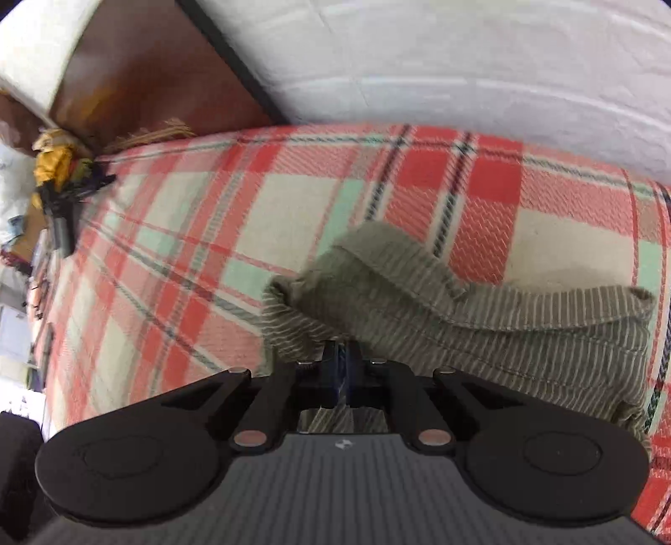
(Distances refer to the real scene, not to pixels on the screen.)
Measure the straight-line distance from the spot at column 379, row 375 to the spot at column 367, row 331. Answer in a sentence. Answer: The distance from the spot at column 379, row 375 to the spot at column 367, row 331 is 5.4 cm.
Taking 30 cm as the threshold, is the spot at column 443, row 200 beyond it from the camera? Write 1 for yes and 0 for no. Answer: 0
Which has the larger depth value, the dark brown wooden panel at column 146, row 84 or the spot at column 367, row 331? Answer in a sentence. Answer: Depth comparison of the dark brown wooden panel at column 146, row 84 and the spot at column 367, row 331: the farther is the dark brown wooden panel at column 146, row 84.
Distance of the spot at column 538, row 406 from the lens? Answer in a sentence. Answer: Measured from the camera, the spot at column 538, row 406 is 6.1 cm away.
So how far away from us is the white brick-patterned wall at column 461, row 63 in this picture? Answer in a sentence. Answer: The z-distance from the camera to the white brick-patterned wall at column 461, row 63 is 17.2 cm.
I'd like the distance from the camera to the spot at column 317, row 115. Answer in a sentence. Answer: Judging by eye, the spot at column 317, row 115 is 28.2 cm from the camera.
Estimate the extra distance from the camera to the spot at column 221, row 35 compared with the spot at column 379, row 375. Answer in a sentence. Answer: Measured from the camera, the spot at column 221, row 35 sits behind the spot at column 379, row 375 by 11.2 cm.
